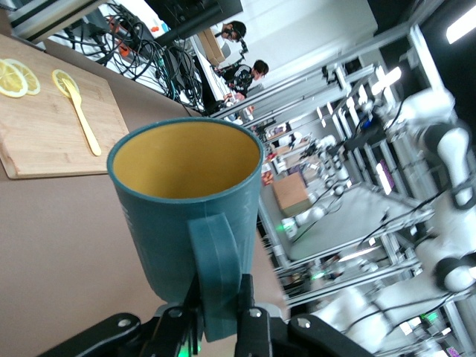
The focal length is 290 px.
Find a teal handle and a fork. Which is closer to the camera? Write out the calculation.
Teal handle: pixel (218, 276), depth ≈ 12.3 cm
Fork: pixel (82, 120), depth ≈ 55.2 cm
Compare the depths: 12.3 < 55.2
Closer to the camera: teal handle
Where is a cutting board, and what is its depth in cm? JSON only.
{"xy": [44, 126], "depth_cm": 46.3}
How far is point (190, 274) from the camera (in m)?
0.153
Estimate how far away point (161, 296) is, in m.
0.179
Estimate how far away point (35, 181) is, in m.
0.425
